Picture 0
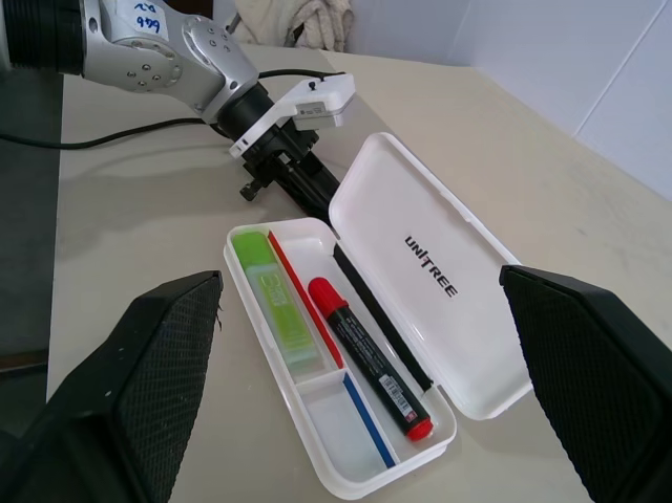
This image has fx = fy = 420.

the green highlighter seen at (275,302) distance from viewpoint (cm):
28.3
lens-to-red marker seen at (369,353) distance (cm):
27.0
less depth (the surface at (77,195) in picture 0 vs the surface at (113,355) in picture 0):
surface at (113,355) in picture 0
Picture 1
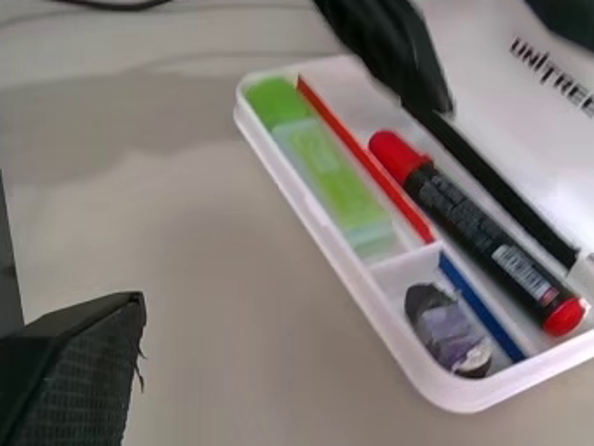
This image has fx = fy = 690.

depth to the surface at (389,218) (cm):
29.8
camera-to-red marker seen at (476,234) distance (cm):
28.5
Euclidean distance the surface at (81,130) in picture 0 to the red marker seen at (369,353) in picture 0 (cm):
35.2
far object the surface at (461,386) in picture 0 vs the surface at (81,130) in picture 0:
surface at (81,130) in picture 0
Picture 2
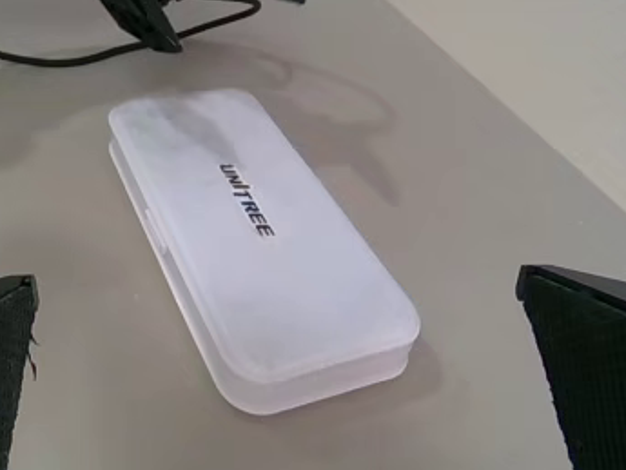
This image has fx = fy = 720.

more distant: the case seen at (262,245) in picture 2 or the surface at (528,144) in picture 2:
surface at (528,144) in picture 2
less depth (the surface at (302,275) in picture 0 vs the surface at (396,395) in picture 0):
surface at (396,395) in picture 0
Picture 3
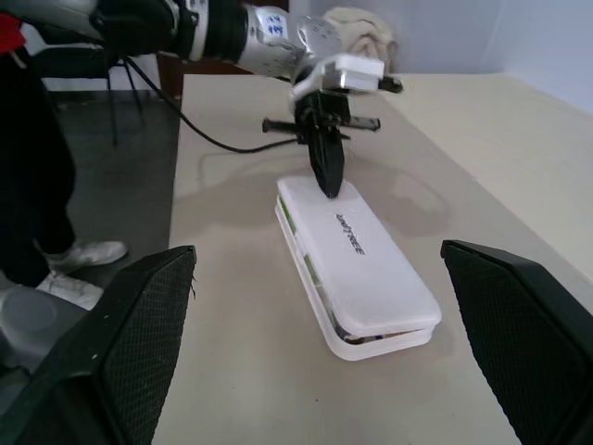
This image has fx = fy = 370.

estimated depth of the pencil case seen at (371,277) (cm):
30.1
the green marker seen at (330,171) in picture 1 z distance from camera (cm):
31.1
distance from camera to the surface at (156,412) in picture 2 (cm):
28.3
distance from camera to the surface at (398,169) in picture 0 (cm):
29.6
